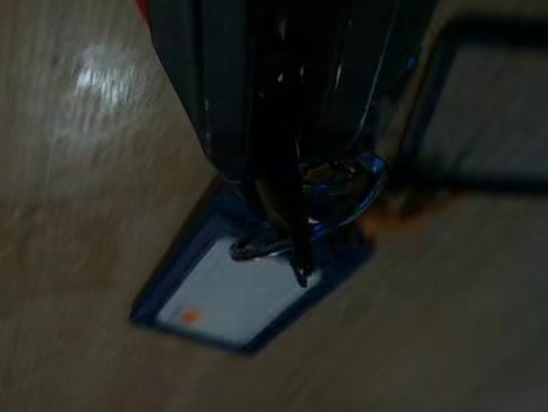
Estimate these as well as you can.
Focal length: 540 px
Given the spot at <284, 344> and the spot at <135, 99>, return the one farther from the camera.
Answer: the spot at <284, 344>
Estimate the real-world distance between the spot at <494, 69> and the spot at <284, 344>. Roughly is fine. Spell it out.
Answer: seven inches
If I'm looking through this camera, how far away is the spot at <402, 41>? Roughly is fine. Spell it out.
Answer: three inches
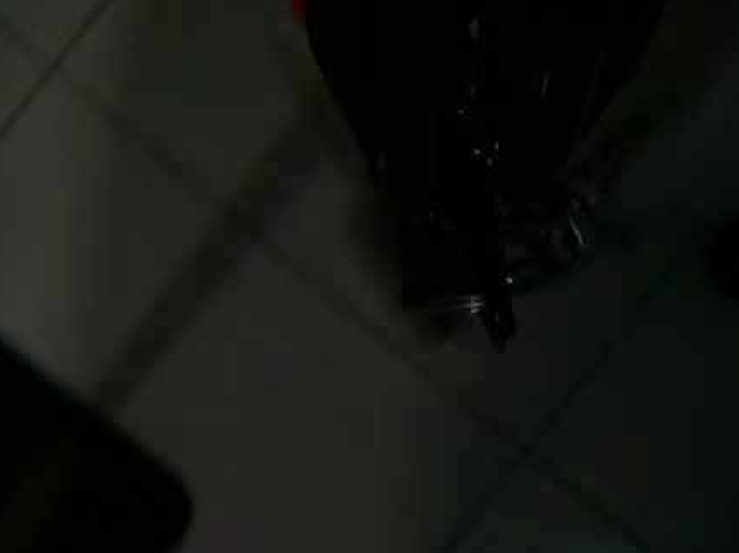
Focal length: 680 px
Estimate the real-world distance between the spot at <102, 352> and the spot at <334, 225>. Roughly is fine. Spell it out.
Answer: eleven inches
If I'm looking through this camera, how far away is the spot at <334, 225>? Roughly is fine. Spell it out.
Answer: twenty-six inches
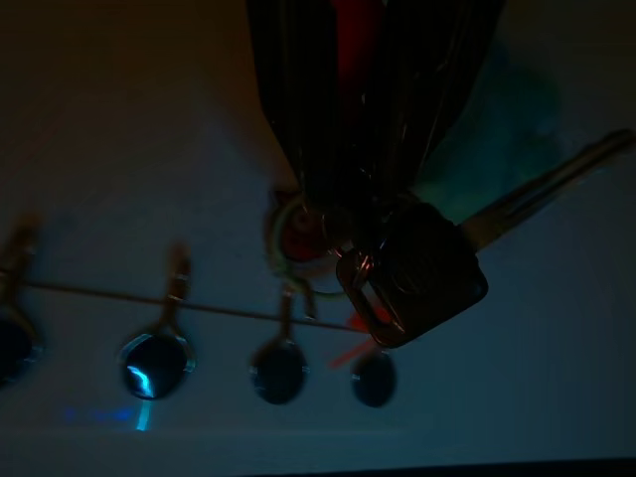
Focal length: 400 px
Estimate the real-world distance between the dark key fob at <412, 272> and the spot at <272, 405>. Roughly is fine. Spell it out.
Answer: four inches
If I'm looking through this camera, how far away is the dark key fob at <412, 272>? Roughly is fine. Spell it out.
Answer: four inches
